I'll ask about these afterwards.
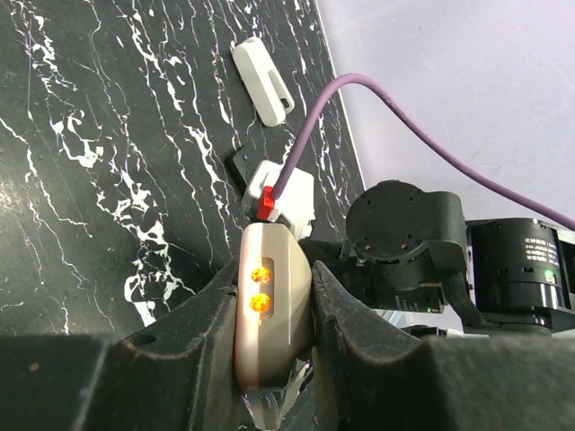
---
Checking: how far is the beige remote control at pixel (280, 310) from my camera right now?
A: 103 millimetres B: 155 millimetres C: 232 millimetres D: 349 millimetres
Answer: A: 103 millimetres
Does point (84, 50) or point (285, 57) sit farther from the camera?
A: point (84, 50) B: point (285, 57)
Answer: B: point (285, 57)
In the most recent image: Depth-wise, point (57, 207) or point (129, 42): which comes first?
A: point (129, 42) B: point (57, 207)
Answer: B: point (57, 207)
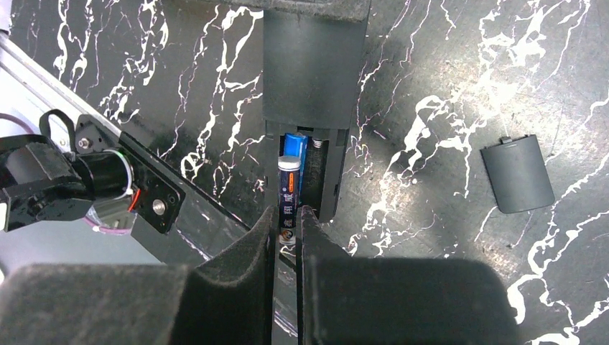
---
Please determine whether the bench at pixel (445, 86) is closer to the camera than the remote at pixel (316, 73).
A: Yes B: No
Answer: B: No
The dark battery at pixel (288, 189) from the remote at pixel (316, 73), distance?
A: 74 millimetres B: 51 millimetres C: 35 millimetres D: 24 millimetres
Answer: B: 51 millimetres
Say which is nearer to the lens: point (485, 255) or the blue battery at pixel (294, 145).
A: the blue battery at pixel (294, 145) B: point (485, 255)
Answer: A: the blue battery at pixel (294, 145)
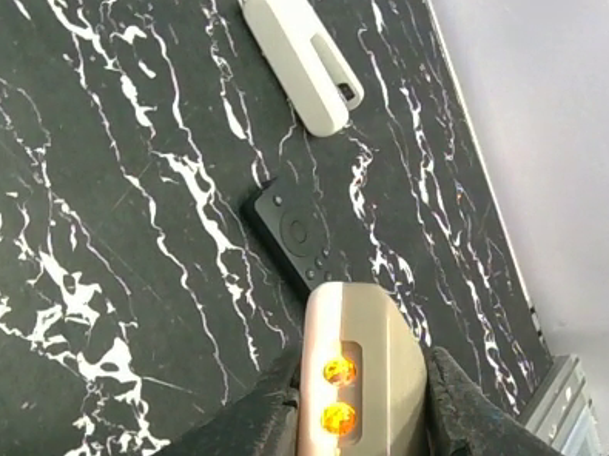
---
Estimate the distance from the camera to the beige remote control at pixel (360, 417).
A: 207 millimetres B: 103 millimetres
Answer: B: 103 millimetres
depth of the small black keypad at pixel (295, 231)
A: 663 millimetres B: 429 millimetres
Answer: B: 429 millimetres
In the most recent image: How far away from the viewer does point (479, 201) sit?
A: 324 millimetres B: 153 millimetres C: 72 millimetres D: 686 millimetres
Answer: D: 686 millimetres
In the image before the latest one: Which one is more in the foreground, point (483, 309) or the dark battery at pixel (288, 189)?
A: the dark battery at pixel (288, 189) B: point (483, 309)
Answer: B: point (483, 309)
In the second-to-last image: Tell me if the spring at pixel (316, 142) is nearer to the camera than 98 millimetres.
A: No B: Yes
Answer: A: No
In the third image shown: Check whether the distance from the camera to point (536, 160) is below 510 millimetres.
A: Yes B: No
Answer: B: No
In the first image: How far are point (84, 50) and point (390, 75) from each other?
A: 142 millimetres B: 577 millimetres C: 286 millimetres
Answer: B: 577 millimetres
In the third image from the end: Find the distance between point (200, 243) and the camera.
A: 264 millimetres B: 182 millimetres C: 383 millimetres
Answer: C: 383 millimetres
